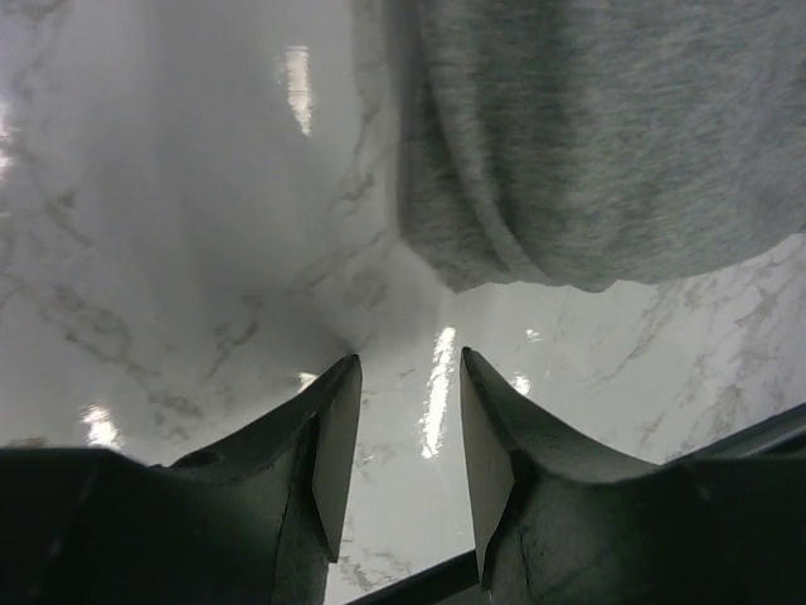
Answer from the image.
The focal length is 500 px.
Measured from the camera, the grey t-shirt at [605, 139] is 10.3 centimeters away.
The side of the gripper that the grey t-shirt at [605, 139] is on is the right.
